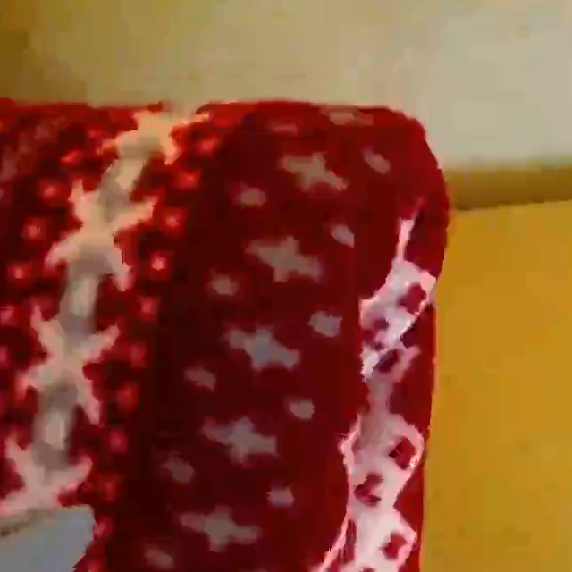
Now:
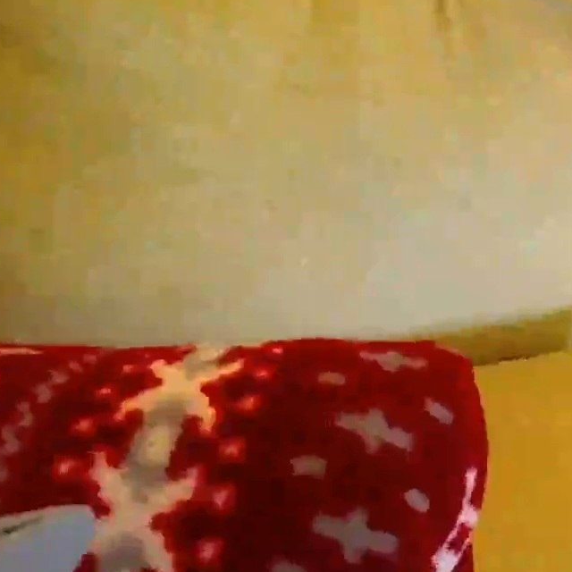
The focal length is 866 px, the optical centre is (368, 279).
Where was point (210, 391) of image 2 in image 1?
[177, 135]
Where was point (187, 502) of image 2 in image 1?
[145, 222]
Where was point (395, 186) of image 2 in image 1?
[457, 12]
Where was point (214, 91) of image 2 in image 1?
out of view
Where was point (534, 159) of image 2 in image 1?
out of view
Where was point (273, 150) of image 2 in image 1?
out of view
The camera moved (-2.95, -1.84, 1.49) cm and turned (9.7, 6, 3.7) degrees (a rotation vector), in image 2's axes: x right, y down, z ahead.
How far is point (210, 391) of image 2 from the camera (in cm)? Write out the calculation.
Same point in image 1: (177, 135)
Lens distortion: small
Without the rotation = (177, 135) rotated by (-9.7, -6, -3.7) degrees = (78, 297)
Disparity in x = 78 − 210 = -132 px
Pixels from centre = 78 − 368 = -290 px
Depth = (focal length × move right − pixels from centre × move ahead) ÷ disparity = (866 × (-2.95) − (-290) × 1.49) ÷ (-132) = (-2554.7 − (-432.1)) ÷ (-132) = -2122.6 ÷ (-132) = 16.1 cm
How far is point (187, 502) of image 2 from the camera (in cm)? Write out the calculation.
Same point in image 1: (145, 222)
Lens distortion: small
Without the rotation = (145, 222) rotated by (-9.7, -6, -3.7) degrees = (45, 388)
Disparity in x = 45 − 187 = -142 px
Pixels from centre = 45 − 368 = -323 px
Depth = (focal length × move right − pixels from centre × move ahead) ÷ disparity = (866 × (-2.95) − (-323) × 1.49) ÷ (-142) = (-2554.7 − (-481.27)) ÷ (-142) = -2073.43 ÷ (-142) = 14.6 cm
